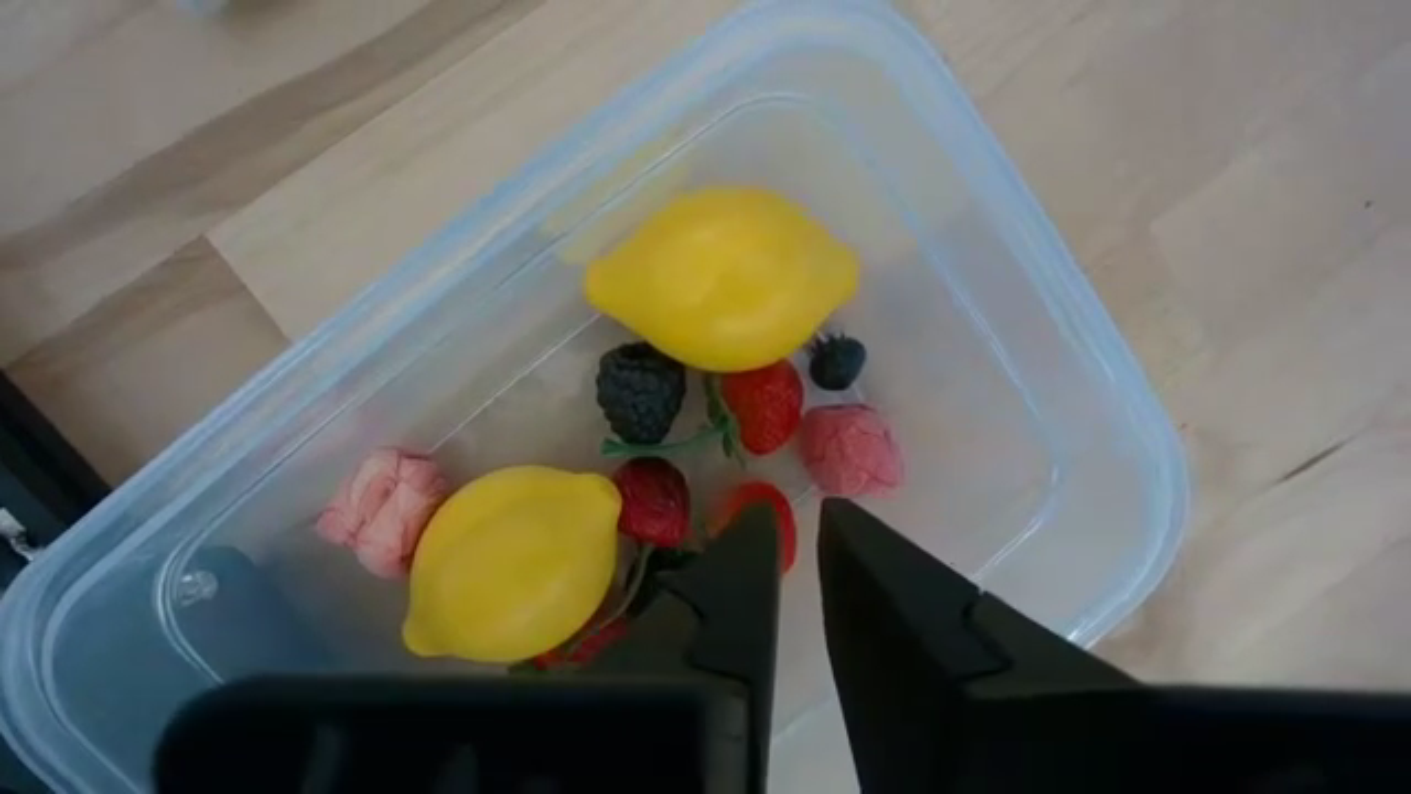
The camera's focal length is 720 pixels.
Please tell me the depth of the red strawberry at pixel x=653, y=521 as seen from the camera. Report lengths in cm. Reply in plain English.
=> In camera coordinates, the red strawberry at pixel x=653, y=521 has a depth of 18.0 centimetres.
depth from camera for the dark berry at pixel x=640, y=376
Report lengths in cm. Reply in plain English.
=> From where the picture was taken, the dark berry at pixel x=640, y=376 is about 17.6 centimetres away.
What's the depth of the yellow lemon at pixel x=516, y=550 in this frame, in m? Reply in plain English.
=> From the lens, the yellow lemon at pixel x=516, y=550 is about 0.160 metres away.
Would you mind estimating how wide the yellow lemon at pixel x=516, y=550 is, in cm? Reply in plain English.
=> Edge to edge, the yellow lemon at pixel x=516, y=550 spans 4.5 centimetres.
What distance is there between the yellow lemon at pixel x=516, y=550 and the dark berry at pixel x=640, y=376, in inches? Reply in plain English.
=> The distance separating the yellow lemon at pixel x=516, y=550 and the dark berry at pixel x=640, y=376 is roughly 2.0 inches.
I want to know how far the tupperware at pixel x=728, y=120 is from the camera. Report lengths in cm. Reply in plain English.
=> The distance from the camera to the tupperware at pixel x=728, y=120 is 19.1 centimetres.
